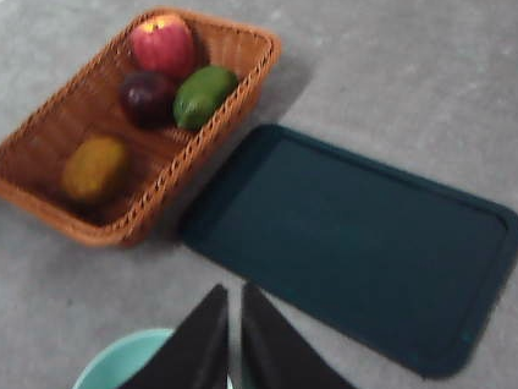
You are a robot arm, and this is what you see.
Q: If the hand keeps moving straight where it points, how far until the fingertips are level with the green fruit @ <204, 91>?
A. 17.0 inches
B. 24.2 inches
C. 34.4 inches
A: A
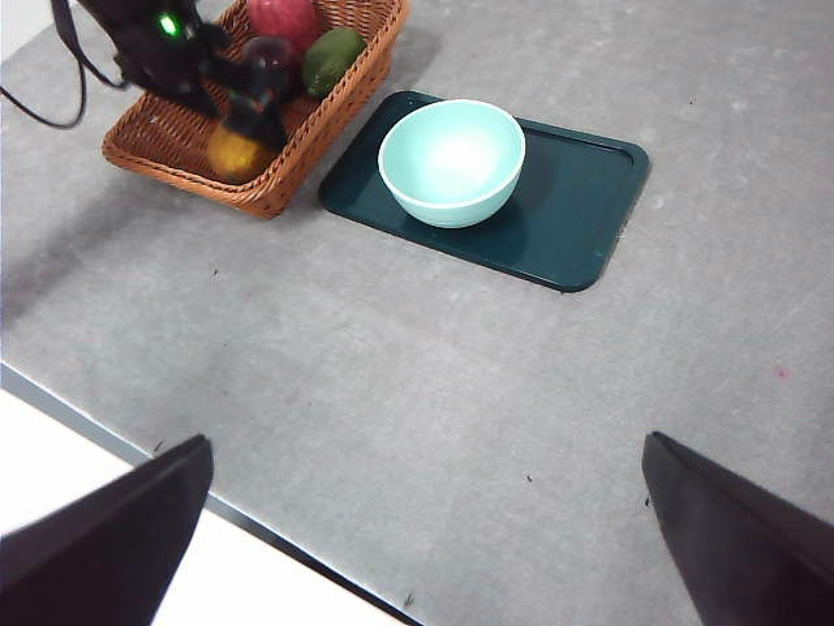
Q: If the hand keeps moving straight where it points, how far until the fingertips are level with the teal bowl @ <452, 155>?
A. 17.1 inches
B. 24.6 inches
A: A
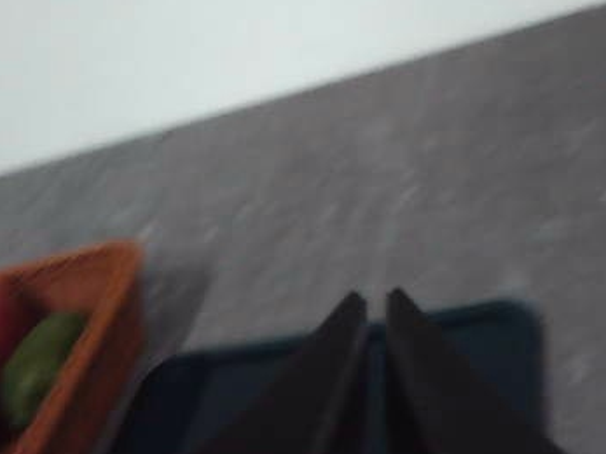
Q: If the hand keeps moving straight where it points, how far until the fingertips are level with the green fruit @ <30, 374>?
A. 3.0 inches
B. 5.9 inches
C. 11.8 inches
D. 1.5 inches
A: C
